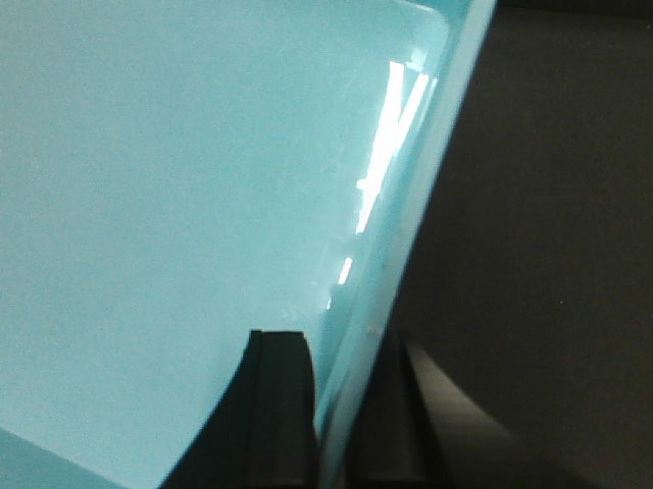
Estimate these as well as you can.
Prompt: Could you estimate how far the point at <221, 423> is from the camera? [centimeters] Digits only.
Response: 7.5

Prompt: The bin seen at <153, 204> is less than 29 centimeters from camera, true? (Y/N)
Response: Y

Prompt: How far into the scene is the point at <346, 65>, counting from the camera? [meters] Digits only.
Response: 0.199

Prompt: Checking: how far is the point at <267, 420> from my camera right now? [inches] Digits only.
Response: 3.0

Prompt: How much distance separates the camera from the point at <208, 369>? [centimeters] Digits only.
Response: 19.3

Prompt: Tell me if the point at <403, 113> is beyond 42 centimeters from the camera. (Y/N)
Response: N

